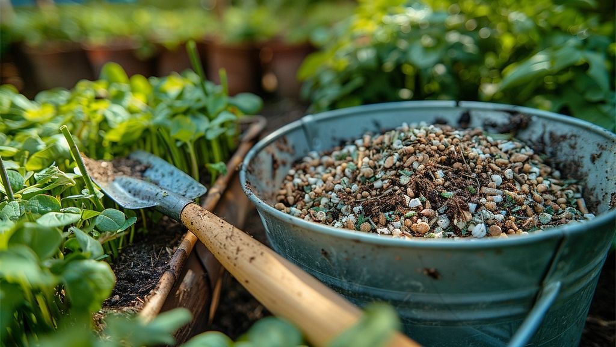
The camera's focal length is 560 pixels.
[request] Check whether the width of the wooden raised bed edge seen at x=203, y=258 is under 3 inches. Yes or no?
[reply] yes
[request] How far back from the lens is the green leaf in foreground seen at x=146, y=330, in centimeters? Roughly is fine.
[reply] 31 centimeters
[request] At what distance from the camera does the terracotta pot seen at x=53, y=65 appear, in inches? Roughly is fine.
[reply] 53 inches
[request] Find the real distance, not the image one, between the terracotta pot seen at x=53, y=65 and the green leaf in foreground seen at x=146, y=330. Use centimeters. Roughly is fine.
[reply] 122 centimeters
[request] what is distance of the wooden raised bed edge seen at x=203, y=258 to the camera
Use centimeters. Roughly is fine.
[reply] 53 centimeters
